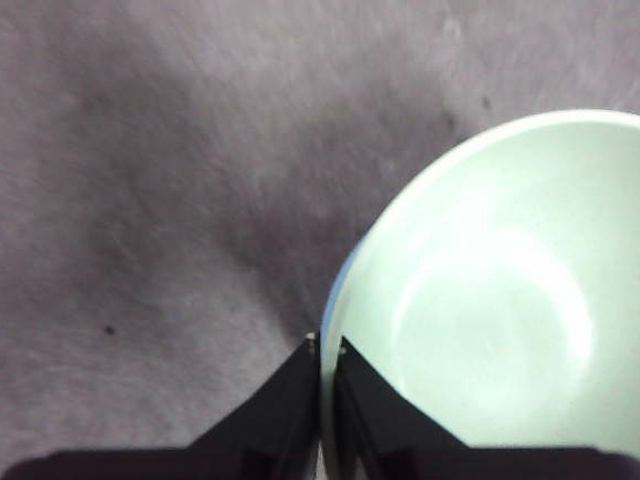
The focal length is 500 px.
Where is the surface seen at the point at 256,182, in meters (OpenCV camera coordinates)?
(-0.032, -0.029, 0.253)

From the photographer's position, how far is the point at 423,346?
6.87 inches

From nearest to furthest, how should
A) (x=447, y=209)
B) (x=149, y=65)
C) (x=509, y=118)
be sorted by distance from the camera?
1. (x=447, y=209)
2. (x=149, y=65)
3. (x=509, y=118)

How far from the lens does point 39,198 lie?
0.763 feet

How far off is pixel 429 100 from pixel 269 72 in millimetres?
89

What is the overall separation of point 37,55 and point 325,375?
22.4 centimetres

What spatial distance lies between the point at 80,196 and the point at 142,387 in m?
0.092

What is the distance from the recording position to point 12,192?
0.758 feet

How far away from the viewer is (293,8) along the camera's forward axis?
0.909 feet

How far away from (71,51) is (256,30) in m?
0.091

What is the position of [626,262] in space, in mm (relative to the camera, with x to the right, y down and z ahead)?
(102, 8, 168)

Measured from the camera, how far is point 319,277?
249 mm

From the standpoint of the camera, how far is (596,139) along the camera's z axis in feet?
0.447

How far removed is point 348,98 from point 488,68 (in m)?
0.086

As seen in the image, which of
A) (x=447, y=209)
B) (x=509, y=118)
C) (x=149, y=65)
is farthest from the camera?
(x=509, y=118)

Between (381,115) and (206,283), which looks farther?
(381,115)

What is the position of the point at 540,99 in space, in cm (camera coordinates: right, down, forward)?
(12.7, -8.1, 29.3)

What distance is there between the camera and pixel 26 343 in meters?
0.219

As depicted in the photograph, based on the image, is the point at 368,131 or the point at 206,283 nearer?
the point at 206,283

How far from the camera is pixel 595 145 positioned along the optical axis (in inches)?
5.46

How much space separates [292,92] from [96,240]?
0.122 m

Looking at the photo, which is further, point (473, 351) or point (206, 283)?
point (206, 283)

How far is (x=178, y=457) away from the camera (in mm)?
56
